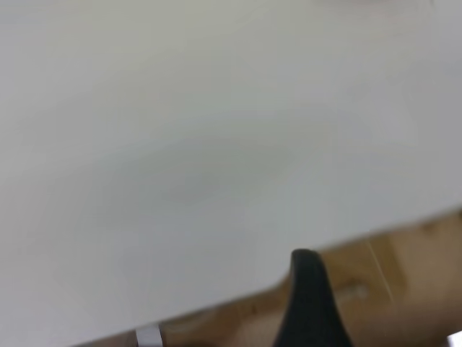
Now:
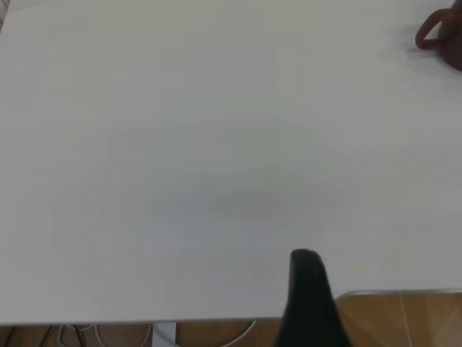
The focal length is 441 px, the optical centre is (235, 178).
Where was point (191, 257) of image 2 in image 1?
[143, 255]
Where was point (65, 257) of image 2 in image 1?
[10, 290]
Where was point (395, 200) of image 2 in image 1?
[332, 146]
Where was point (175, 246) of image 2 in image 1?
[123, 249]
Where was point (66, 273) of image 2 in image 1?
[15, 306]
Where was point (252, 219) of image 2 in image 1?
[196, 200]
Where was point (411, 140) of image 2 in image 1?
[335, 80]
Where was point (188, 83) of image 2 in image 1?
[92, 70]
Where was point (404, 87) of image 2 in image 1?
[318, 25]
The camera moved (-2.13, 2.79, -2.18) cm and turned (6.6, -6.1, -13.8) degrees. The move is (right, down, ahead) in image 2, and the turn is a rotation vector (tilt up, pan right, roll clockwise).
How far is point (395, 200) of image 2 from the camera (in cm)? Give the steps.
In image 1: (332, 146)
Lens distortion: small
Without the rotation = (332, 146) rotated by (-6.6, 6.1, 13.8) degrees = (381, 227)
Parallax in y = 227 - 200 = 27 px
Pixels from centre = 227 - 178 = 49 px
Depth = (focal length * move down - pixels from centre * move ahead) / parallax = (441 * 2.79 - 49 * (-2.18)) / 27 = (1230.39 - (-106.82)) / 27 = 1337.21 / 27 = 49.5 cm
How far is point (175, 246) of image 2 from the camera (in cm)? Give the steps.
In image 1: (123, 249)
Lens distortion: small
Without the rotation = (123, 249) rotated by (-6.6, 6.1, 13.8) degrees = (150, 276)
Parallax in y = 276 - 246 = 30 px
Pixels from centre = 276 - 178 = 98 px
Depth = (focal length * move down - pixels from centre * move ahead) / parallax = (441 * 2.79 - 98 * (-2.18)) / 30 = (1230.39 - (-213.64)) / 30 = 1444.03 / 30 = 48.1 cm
